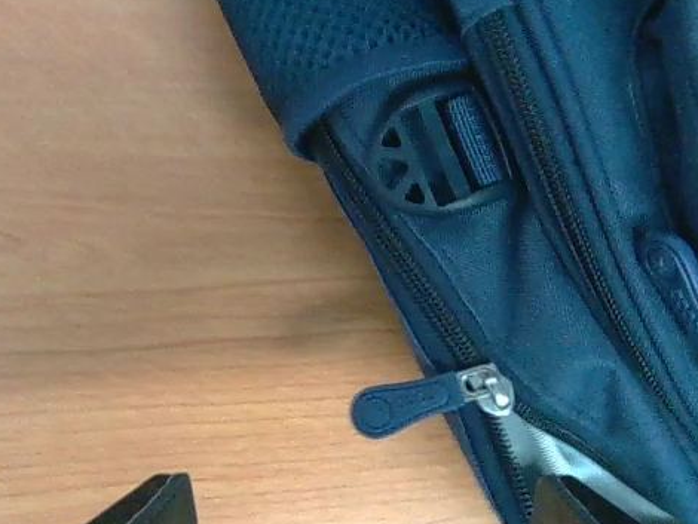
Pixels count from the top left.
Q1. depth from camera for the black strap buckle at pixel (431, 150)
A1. 146 mm.

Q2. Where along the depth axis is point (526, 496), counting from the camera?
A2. 149 mm.

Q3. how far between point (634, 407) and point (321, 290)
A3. 99 mm.

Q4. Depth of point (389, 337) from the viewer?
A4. 193 mm.

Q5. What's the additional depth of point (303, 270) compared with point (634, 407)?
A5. 47 mm.

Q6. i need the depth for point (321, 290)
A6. 192 mm.

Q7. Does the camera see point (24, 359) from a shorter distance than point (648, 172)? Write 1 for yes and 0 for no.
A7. 0

